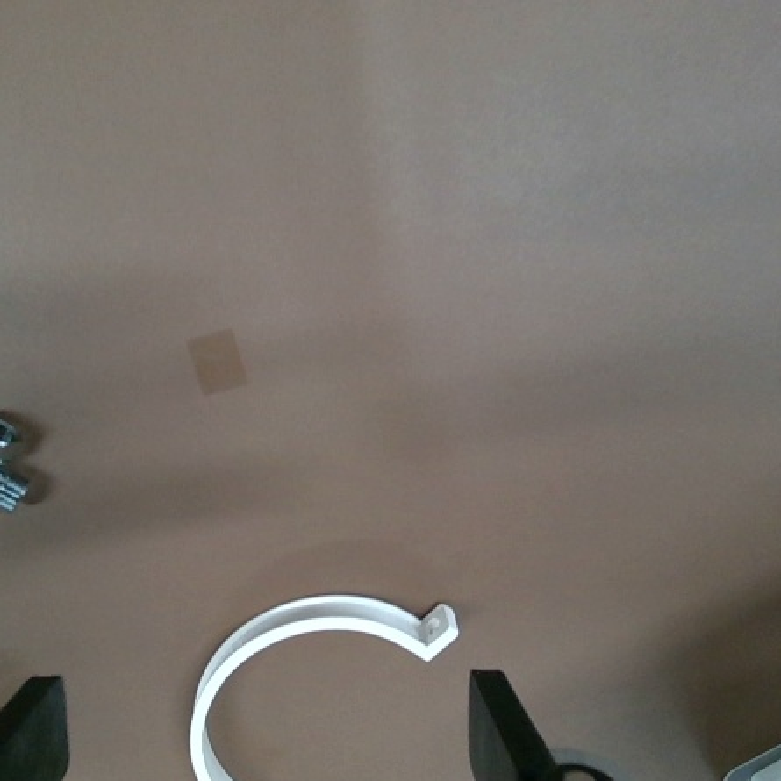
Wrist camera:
the white clip from gripper fingertips: 8.6 inches
